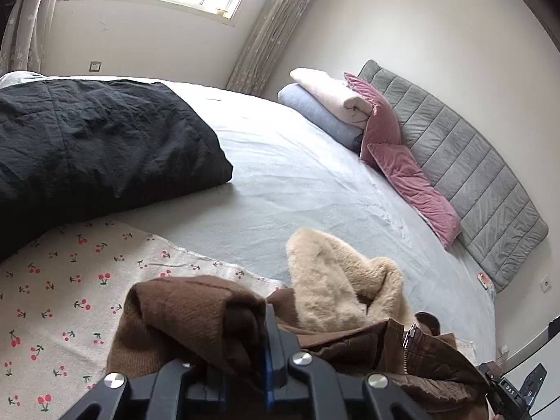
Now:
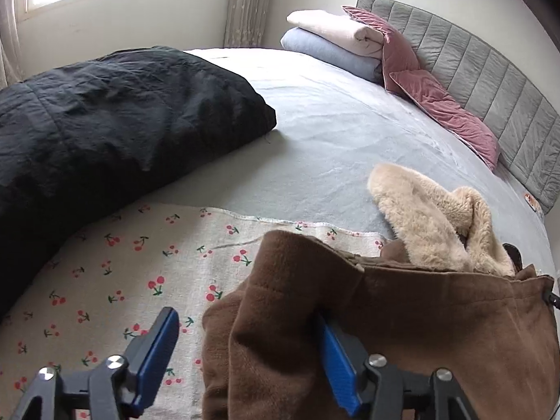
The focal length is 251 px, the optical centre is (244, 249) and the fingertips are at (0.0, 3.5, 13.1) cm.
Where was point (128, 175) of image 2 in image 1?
[103, 197]
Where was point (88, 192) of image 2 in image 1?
[74, 201]
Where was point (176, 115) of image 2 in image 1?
[150, 157]
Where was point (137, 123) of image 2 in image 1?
[120, 157]
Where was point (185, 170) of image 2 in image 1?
[145, 202]
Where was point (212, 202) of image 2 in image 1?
[158, 231]
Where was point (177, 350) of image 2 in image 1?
[106, 323]
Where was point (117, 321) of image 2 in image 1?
[72, 295]
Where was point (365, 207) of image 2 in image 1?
[279, 260]
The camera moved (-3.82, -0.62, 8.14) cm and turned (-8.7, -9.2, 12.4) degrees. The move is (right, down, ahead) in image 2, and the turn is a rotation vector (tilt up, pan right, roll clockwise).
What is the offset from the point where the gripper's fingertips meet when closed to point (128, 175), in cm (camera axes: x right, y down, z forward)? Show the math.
In image 1: (103, 197)
Lens distortion: too large to triangulate
Estimated depth ≈ 18.6 cm
Right of the camera ≈ -9.7 cm
Down from the camera ≈ -6.1 cm
Offset = (right, down, depth) − fingertips = (-9.7, -6.1, 18.6) − (0.0, 3.5, 13.1) = (-9.7, -9.6, 5.5) cm
Would closing now pinch that exact spot? no
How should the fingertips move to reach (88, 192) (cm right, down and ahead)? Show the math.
In image 1: (74, 201)
Lens distortion: too large to triangulate
Estimated depth ≈ 16.2 cm
Right of the camera ≈ -12.0 cm
Down from the camera ≈ -4.4 cm
Offset = (right, down, depth) − fingertips = (-12.0, -4.4, 16.2) − (0.0, 3.5, 13.1) = (-12.0, -7.9, 3.1) cm
Would closing now pinch that exact spot? no
